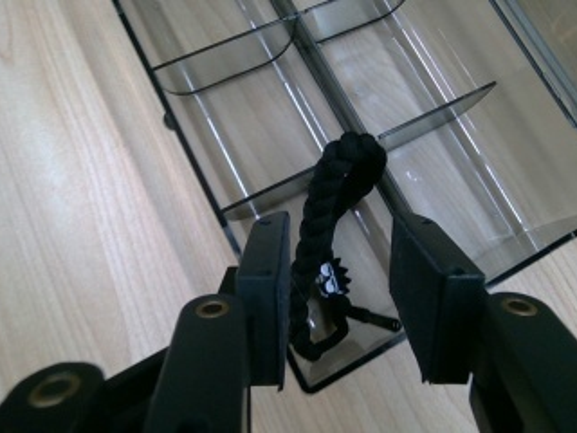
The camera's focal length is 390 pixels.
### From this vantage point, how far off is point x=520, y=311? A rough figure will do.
7 cm

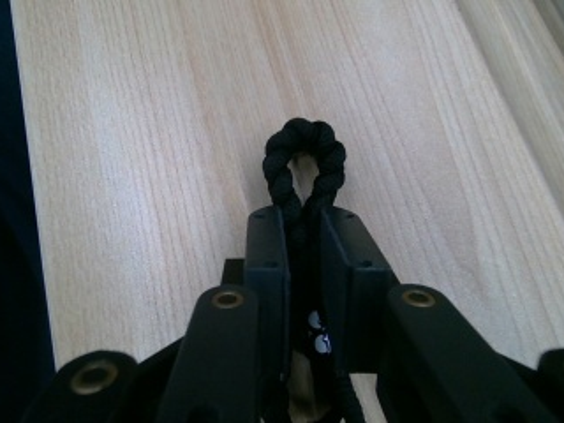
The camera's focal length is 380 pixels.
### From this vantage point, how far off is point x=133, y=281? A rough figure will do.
11 cm

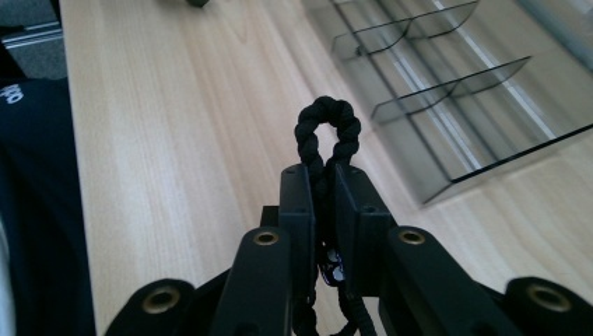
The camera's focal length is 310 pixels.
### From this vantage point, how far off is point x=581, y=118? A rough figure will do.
22 cm

